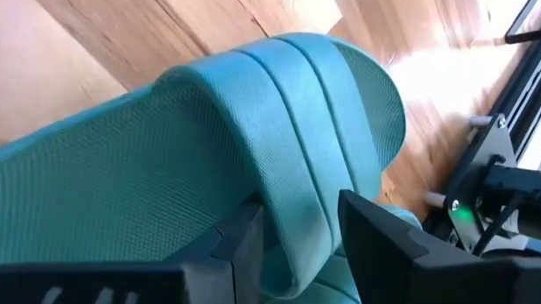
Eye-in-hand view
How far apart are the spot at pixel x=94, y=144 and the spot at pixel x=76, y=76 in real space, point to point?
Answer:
Estimated: 4.3 cm.
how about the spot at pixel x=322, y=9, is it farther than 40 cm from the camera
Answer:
No
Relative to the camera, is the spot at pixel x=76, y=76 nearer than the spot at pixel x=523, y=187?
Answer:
Yes
